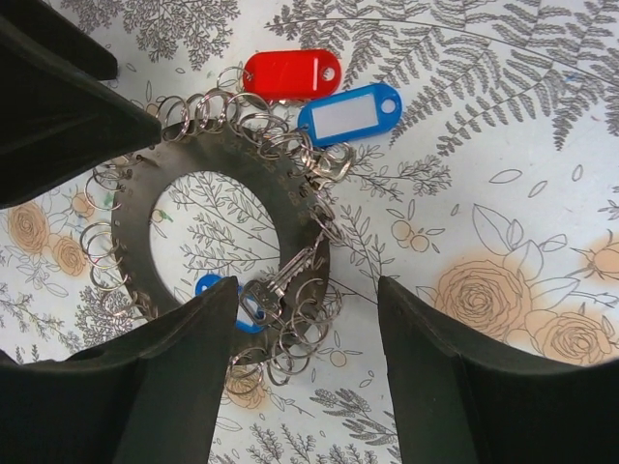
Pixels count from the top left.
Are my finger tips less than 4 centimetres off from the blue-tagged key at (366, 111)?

no

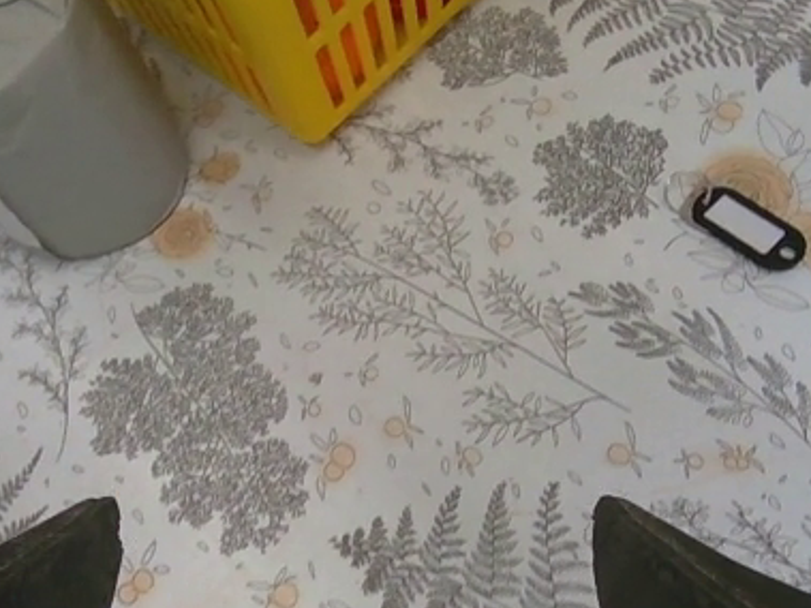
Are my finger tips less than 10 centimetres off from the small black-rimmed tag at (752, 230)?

no

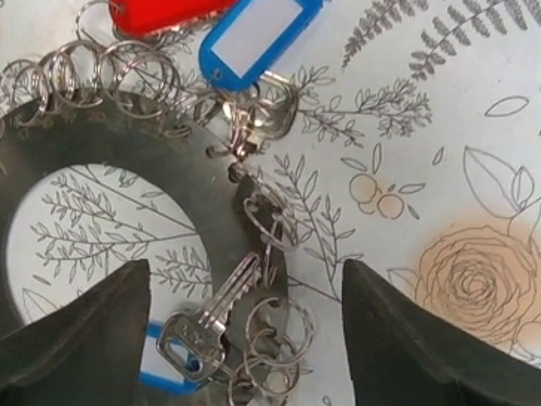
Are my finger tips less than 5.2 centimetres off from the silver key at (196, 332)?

no

